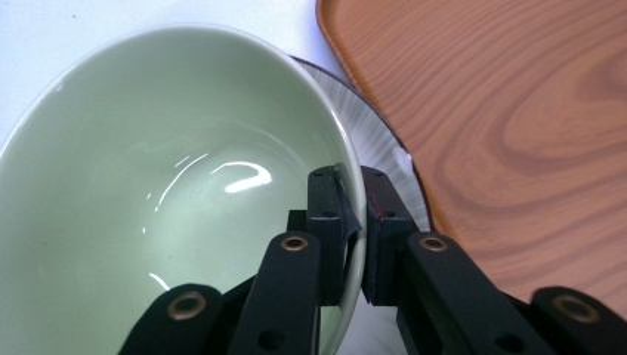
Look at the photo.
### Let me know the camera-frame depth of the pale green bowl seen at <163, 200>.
Around 6.4 inches

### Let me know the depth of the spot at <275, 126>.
Around 5.4 inches

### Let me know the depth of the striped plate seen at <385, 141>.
Around 5.1 inches

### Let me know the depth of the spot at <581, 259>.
Around 5.1 inches

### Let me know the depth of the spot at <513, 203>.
Around 5.5 inches

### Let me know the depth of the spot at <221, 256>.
Around 6.2 inches

